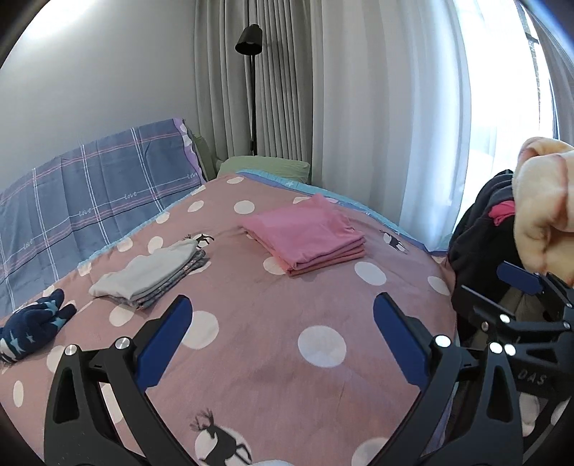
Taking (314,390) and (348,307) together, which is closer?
(314,390)

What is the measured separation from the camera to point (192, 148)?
1.100m

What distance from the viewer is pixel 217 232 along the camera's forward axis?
591 mm

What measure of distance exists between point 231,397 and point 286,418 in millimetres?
72

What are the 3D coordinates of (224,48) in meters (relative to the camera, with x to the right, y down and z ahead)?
(-0.355, -1.109, 0.937)

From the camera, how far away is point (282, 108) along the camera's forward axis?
0.959 meters

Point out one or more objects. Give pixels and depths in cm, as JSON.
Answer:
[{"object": "bed", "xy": [273, 358], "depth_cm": 25.4}]

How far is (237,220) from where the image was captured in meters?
0.636

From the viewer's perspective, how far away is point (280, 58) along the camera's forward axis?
0.824m

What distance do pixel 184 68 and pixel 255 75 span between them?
1.982 feet

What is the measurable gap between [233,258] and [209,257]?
67mm

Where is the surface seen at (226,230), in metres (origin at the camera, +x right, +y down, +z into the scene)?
(-0.158, -0.008, 0.595)

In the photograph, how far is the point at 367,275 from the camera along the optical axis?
38.5 centimetres

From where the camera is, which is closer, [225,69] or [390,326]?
[390,326]

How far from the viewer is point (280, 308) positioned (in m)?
0.323

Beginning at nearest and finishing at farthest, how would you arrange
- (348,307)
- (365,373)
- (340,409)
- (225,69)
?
(340,409) → (365,373) → (348,307) → (225,69)

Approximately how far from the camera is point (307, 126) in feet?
3.175

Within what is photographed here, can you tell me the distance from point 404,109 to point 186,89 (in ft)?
4.344
